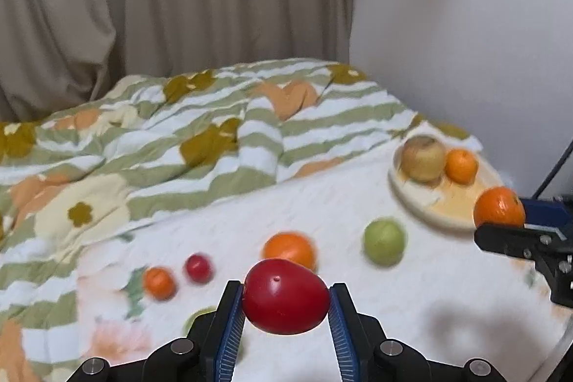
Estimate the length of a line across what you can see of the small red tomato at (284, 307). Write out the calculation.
Physical size ≈ 2.8 cm
Edge pixels: (282, 334), (290, 261)
Apparent size = √((290 - 282)² + (334 - 261)²) = 73 px
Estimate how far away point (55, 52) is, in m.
0.816
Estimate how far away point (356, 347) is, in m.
0.079
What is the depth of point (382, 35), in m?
1.112
